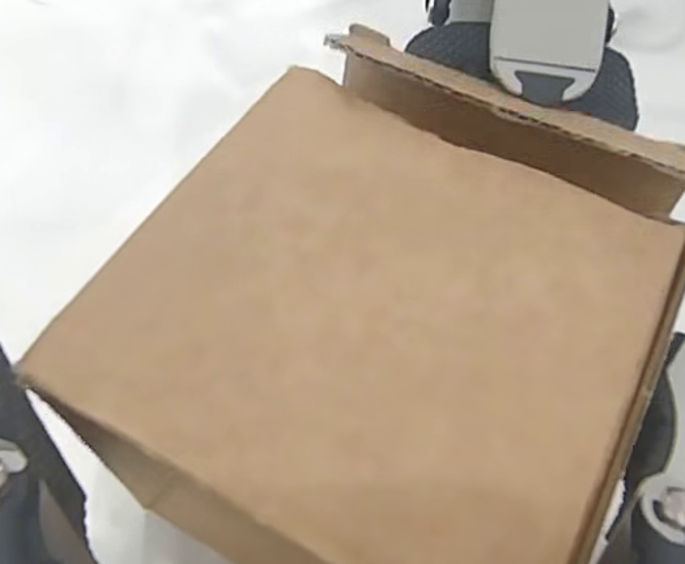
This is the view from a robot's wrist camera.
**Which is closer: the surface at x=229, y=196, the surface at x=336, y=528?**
surface at x=336, y=528

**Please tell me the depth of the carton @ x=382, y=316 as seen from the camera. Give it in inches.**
4.0

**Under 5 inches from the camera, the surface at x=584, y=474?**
yes

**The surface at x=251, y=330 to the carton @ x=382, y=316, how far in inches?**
0.8

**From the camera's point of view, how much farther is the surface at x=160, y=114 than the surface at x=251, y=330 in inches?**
5.5

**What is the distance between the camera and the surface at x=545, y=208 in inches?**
4.6

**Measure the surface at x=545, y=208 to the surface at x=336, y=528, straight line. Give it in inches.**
2.7

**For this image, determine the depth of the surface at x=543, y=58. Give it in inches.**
4.6

